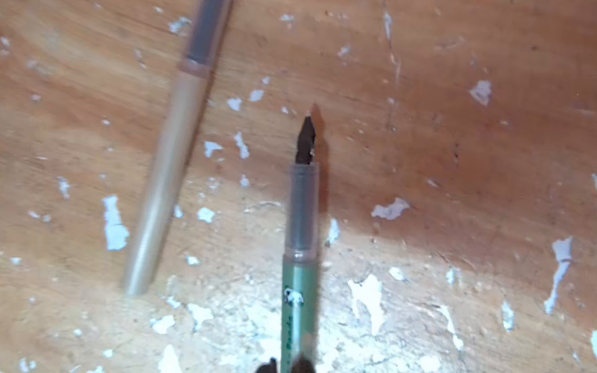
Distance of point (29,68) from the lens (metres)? approximately 0.163 metres
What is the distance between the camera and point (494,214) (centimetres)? approximately 14.2 centimetres
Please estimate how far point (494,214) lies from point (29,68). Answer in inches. approximately 6.9 inches
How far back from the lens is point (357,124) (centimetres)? approximately 14.4 centimetres
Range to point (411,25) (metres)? approximately 0.135 metres
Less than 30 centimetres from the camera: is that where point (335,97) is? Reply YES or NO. YES
